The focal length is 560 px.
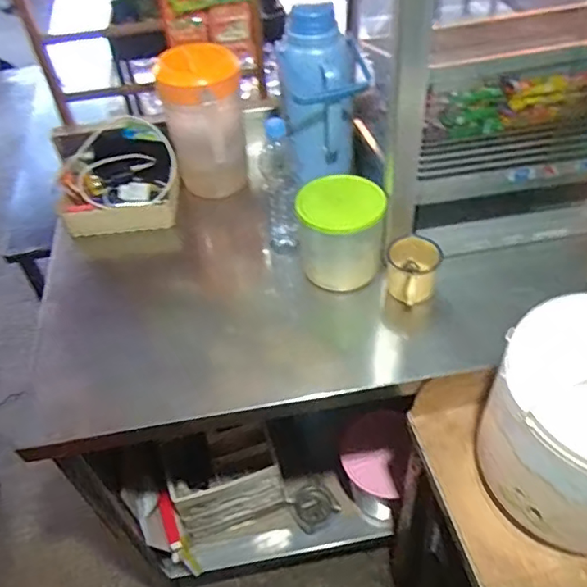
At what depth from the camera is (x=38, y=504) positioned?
173.7 cm

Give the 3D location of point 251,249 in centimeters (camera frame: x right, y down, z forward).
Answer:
(-9.6, -10.0, 127.2)

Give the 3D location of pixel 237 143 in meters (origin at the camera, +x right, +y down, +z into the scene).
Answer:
(-0.110, -0.294, 1.093)

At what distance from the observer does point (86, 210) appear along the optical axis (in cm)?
108.1

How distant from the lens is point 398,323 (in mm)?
947

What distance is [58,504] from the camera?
1745 millimetres

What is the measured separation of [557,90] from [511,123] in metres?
0.092

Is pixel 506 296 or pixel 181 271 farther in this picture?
pixel 181 271

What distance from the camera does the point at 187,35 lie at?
3.743 ft

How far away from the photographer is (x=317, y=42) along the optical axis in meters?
0.921

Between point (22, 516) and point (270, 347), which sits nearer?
point (270, 347)

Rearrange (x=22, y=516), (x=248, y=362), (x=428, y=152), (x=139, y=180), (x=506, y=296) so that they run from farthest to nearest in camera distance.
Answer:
(x=22, y=516)
(x=248, y=362)
(x=139, y=180)
(x=506, y=296)
(x=428, y=152)

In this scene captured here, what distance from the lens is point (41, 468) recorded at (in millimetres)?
1768

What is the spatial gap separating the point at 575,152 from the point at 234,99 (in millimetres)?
619

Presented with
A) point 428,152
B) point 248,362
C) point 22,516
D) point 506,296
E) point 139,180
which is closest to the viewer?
point 428,152

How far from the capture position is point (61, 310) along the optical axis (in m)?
1.145

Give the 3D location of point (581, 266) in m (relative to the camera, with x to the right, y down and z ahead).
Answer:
(0.520, -0.050, 1.010)

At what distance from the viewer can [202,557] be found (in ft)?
4.346

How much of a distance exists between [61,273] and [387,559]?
1.068m

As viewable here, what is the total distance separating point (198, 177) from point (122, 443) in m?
0.590

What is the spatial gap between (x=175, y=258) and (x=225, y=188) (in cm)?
18.3

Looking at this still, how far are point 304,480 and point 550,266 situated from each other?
794 mm

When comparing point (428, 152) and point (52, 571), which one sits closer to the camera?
point (428, 152)
